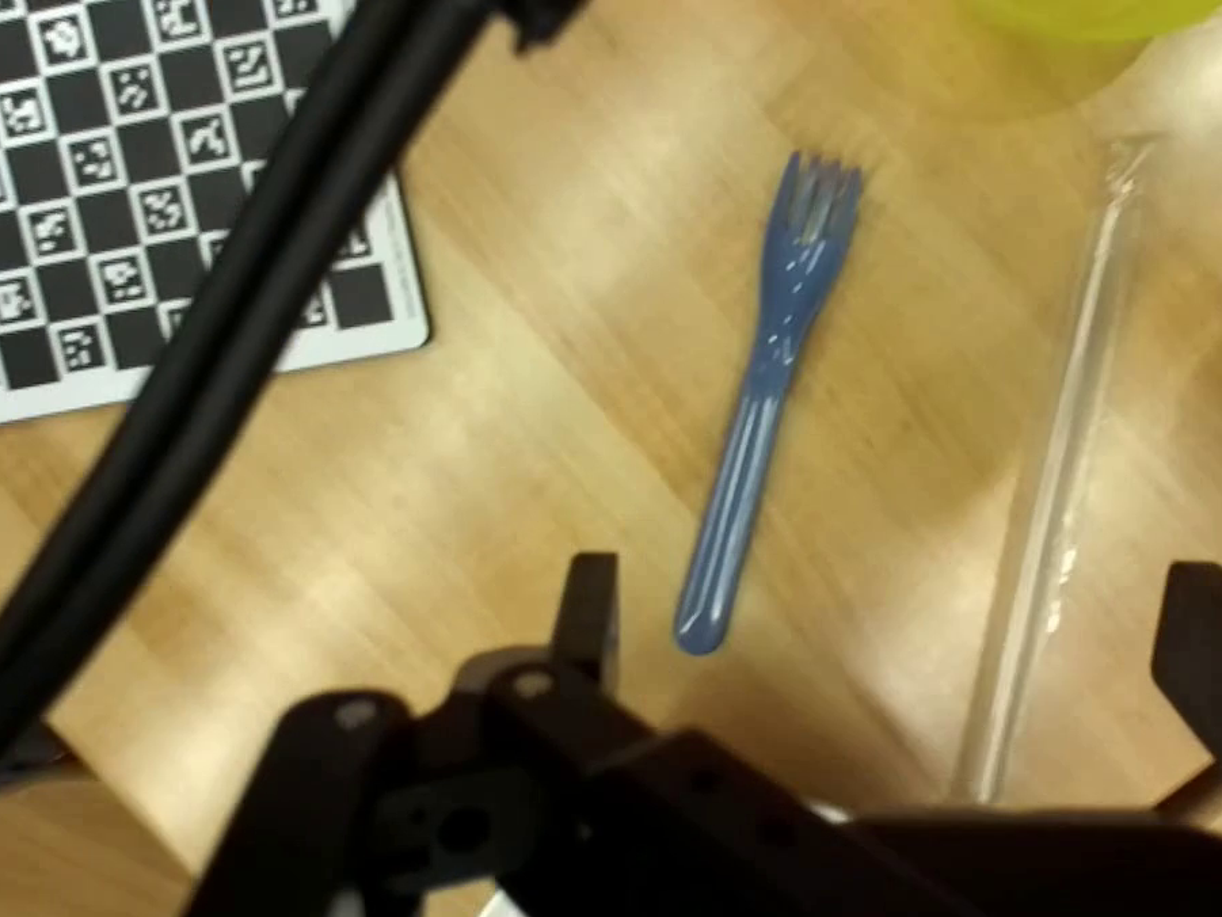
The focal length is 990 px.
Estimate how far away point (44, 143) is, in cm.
34.8
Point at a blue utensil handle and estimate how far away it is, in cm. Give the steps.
Location: (733, 510)
Endpoints: (694, 652), (772, 356)
Apparent size = √((772 − 694)² + (652 − 356)²) = 306 px
Real size ≈ 10.7 cm
Distance from the camera = focal length × real size / apparent size = 990 × 10.7 / 306 = 34.6 cm
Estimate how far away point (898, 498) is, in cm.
34.3
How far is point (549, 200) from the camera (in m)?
0.341
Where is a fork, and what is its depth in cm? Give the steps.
Location: (811, 225)
Endpoints: (704, 654), (827, 160)
Apparent size = √((827 − 704)² + (654 − 160)²) = 509 px
Real size ≈ 17.3 cm
Distance from the camera = focal length × real size / apparent size = 990 × 17.3 / 509 = 33.6 cm
